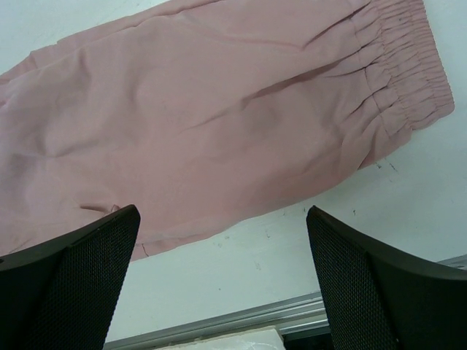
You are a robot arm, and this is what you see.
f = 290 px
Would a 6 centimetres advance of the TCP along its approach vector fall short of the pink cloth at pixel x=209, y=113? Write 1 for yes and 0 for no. 1
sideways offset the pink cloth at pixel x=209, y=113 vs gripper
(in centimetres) Measured left/right from the fingertips, the pink cloth at pixel x=209, y=113 sits 1.8 centimetres to the left.
